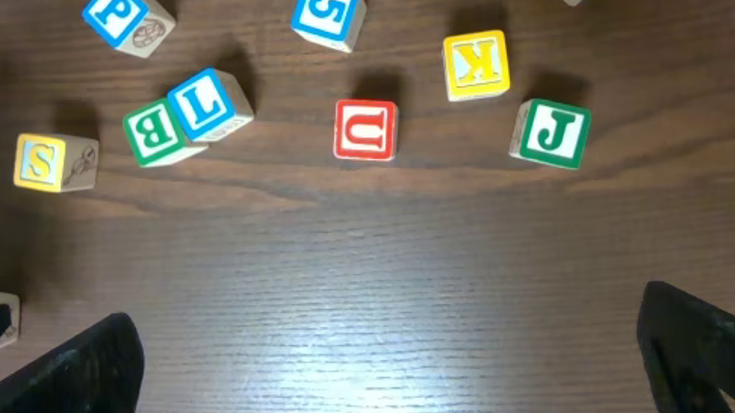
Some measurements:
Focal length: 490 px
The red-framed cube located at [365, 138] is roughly 3.2 centimetres across.
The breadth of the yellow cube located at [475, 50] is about 3.1 centimetres.
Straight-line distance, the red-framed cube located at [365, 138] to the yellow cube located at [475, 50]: 7.0 centimetres.
